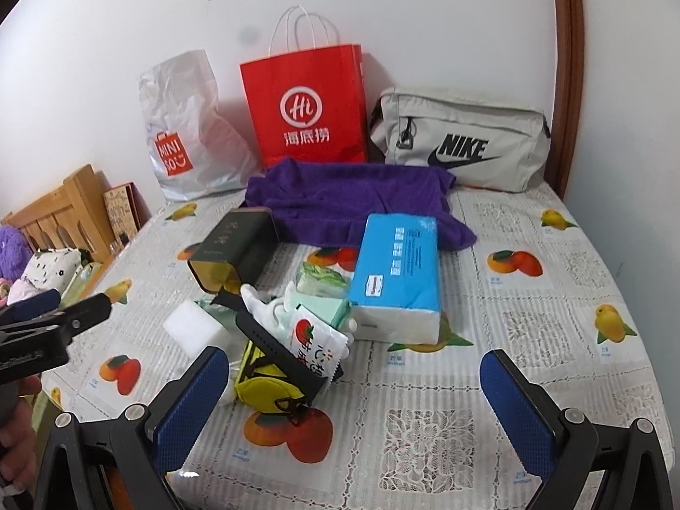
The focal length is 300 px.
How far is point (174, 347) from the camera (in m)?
0.31
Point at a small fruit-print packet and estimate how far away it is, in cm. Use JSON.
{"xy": [320, 346], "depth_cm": 24.1}
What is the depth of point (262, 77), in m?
0.48
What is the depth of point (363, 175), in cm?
56.3
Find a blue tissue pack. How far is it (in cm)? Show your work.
Position in the image: (395, 286)
Edges: (353, 277), (438, 279)
Apparent span = √((438 - 353)² + (279 - 277)²) = 85 px
Actual span ≈ 8.4 cm
Depth = focal length · actual span / apparent span = 300 · 8.4 / 85 = 29.6 cm
